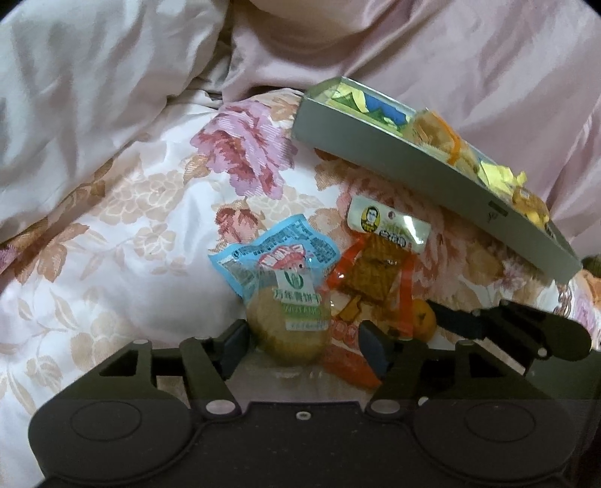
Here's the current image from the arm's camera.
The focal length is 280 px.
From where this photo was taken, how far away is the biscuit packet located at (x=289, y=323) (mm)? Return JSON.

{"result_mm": 136}

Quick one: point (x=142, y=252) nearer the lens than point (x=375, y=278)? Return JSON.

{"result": true}

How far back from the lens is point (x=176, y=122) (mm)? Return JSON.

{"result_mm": 261}

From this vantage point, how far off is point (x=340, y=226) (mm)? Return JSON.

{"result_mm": 245}

